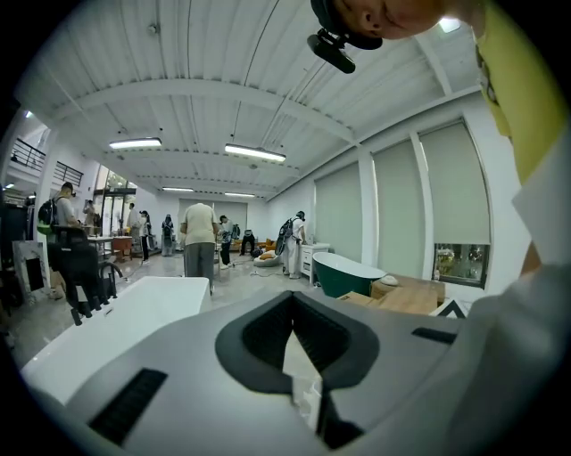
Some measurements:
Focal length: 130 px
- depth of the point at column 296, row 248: 303 cm
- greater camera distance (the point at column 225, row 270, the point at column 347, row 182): the point at column 225, row 270
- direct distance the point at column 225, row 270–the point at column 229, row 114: 340 cm
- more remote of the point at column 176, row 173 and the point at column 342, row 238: the point at column 176, row 173
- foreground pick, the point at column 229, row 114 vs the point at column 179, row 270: the point at column 229, row 114
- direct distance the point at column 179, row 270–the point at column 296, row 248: 305 cm
